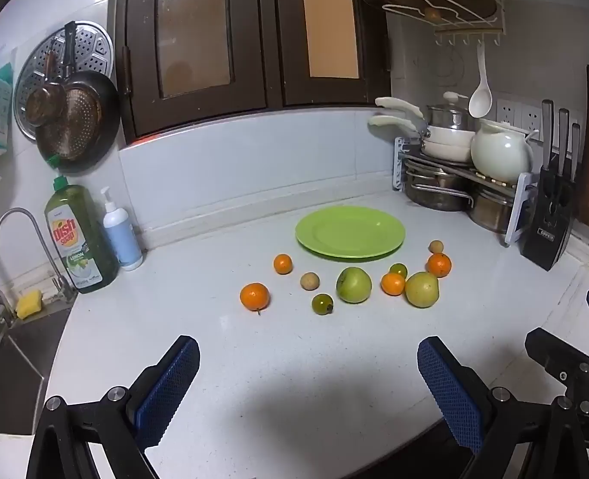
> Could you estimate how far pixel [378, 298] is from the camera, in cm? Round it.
About 37 centimeters.
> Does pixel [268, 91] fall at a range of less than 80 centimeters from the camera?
Yes.
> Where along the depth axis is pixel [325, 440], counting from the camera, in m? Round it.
About 0.20 meters.
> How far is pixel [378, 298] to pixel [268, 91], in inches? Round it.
About 22 inches.
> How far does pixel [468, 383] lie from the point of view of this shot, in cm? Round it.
About 6 centimeters.
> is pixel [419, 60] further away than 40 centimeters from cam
Yes.
